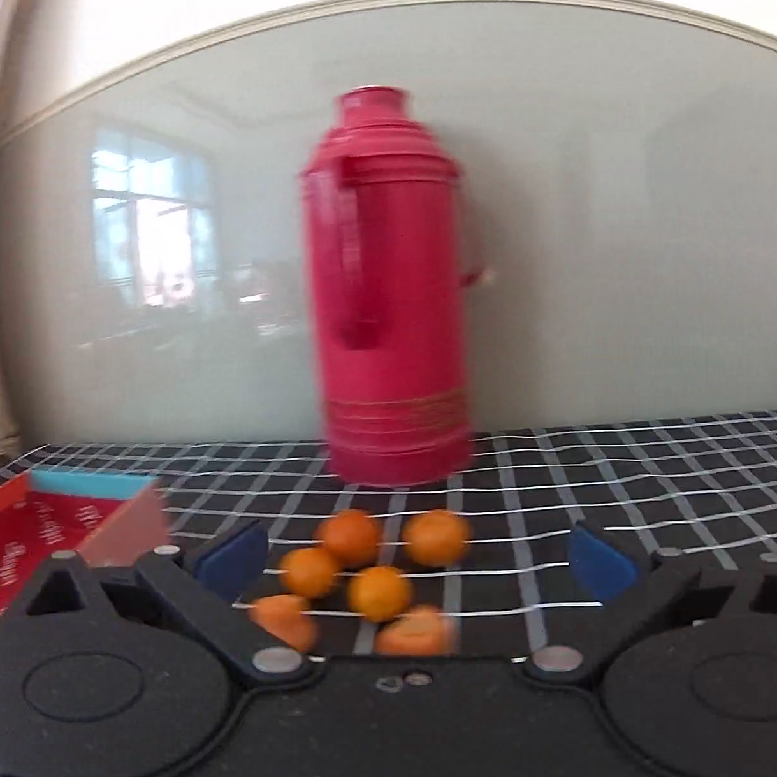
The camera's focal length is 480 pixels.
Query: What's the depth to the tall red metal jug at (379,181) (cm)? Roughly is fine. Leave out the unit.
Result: 33
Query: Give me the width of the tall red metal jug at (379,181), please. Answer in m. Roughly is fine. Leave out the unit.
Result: 0.13
